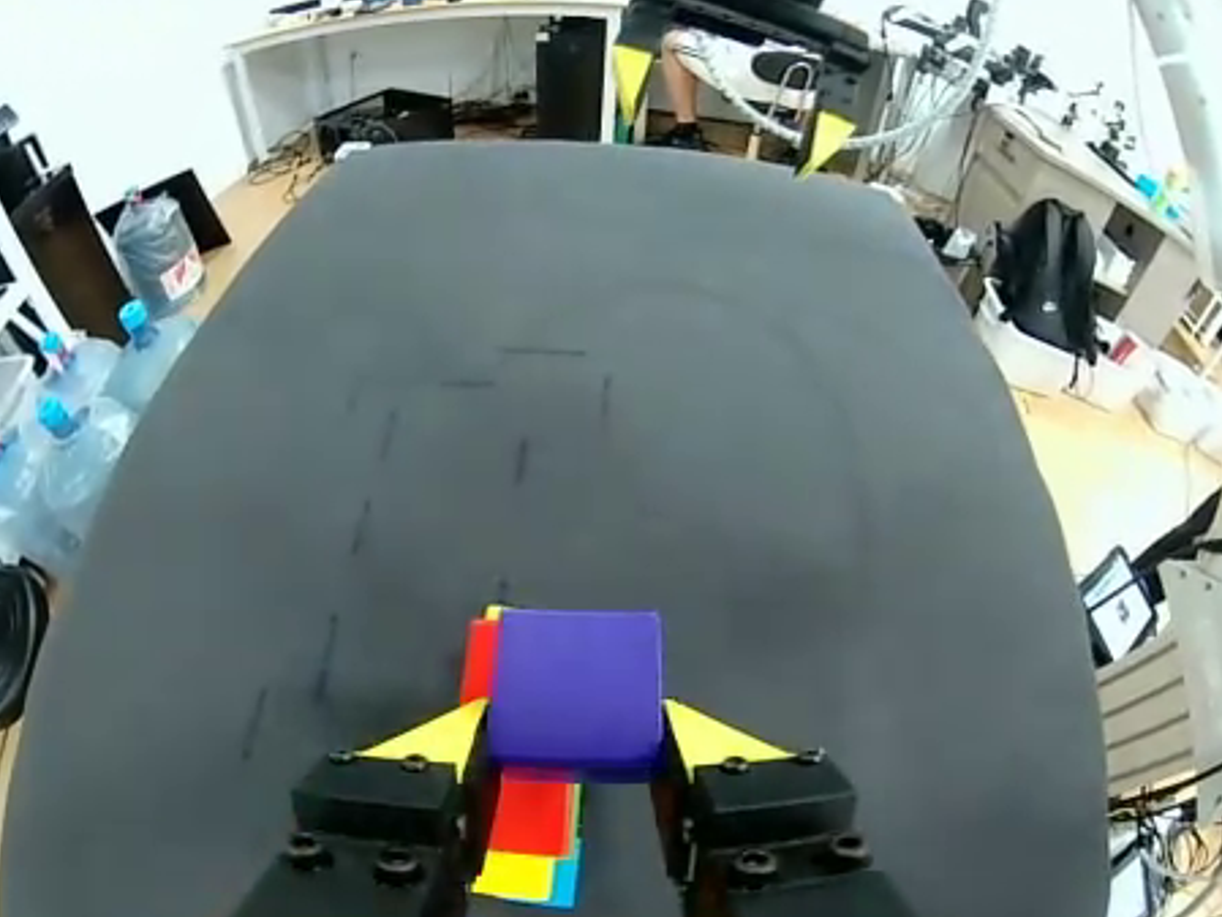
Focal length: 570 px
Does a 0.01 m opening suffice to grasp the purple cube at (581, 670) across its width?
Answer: nope
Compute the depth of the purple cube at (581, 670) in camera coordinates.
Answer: 0.100 m
